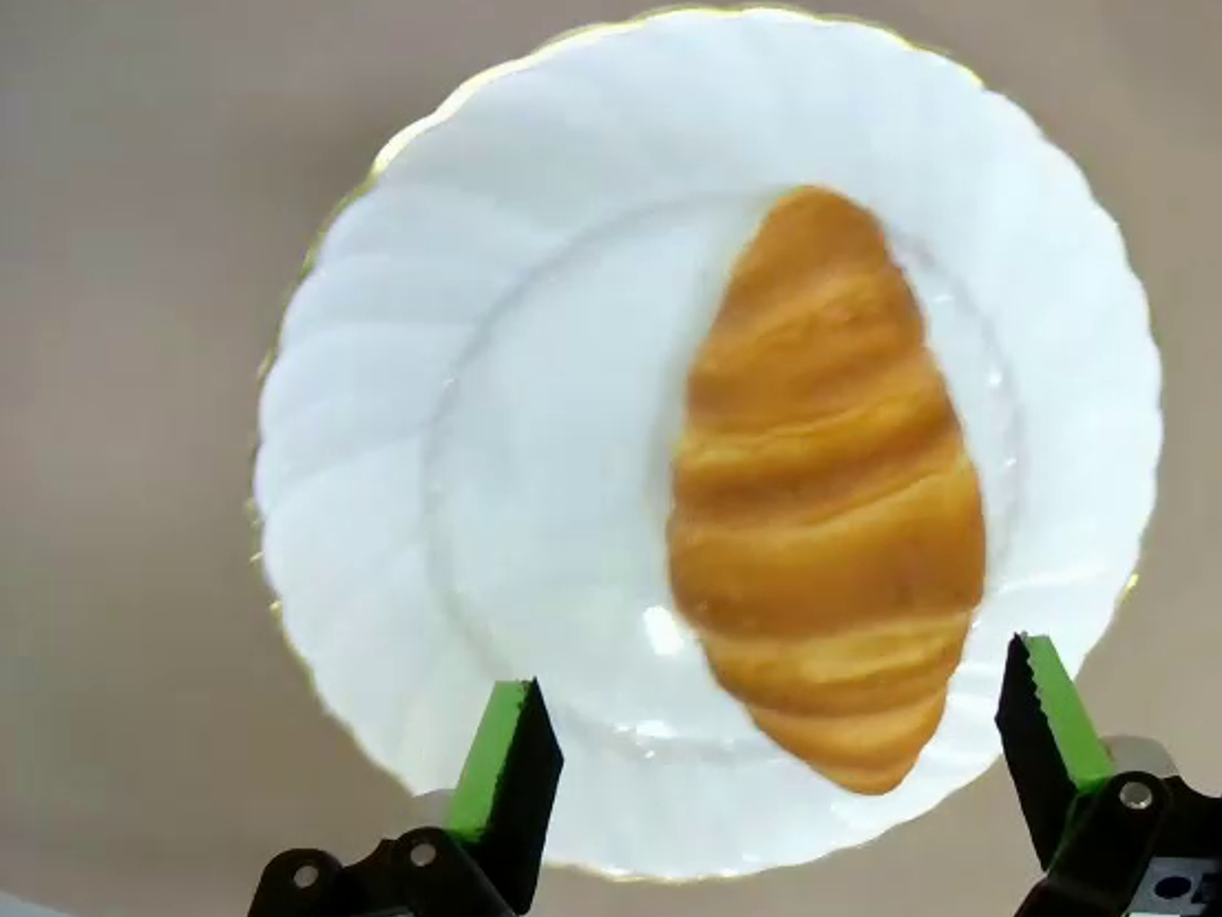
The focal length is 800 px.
Check whether the width of the bread is under 30mm. Answer yes or no.
=> No
What is the true 3D distance from the bread seen at (x=829, y=489) to the round white plate seen at (x=445, y=469)? Answer in millimetres. Leave out the unit.
=> 83
What's the distance from my viewpoint to the bread? Answer in millimetres. Leave out the unit.
=> 148
Distance of the round white plate from the lens? Answer in millimetres. Leave out the unit.
=> 169
